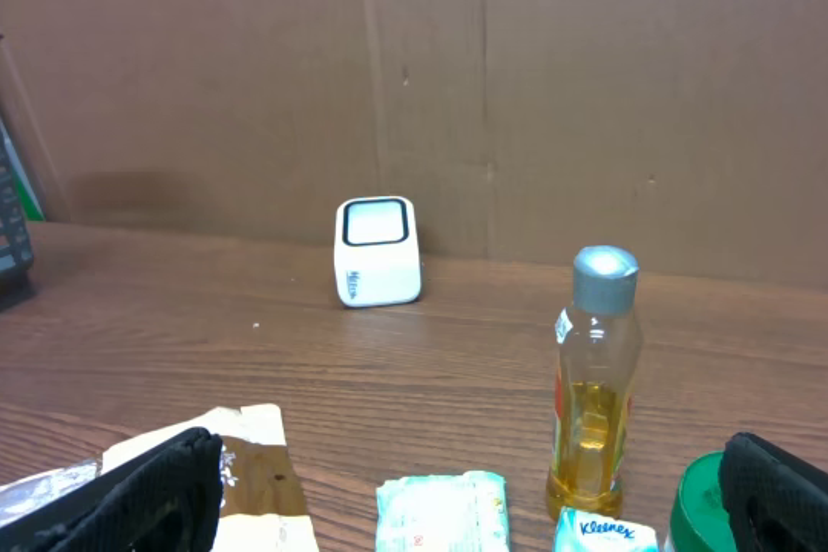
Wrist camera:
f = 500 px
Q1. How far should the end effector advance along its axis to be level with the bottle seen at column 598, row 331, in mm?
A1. Approx. 137 millimeters.

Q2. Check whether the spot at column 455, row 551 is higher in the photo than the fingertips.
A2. No.

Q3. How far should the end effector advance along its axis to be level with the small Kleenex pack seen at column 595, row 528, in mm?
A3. Approx. 110 millimeters.

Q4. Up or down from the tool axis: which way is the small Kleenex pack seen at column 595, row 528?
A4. Shift down.

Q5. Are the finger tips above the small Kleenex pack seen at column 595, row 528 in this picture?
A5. Yes.

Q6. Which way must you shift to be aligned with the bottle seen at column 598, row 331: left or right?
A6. right

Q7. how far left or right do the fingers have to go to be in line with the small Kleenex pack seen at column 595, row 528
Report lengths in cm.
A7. Something like 5.9 centimeters right.

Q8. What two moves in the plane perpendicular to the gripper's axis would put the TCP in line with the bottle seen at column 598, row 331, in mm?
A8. You'd move 55 millimeters right and 55 millimeters down.

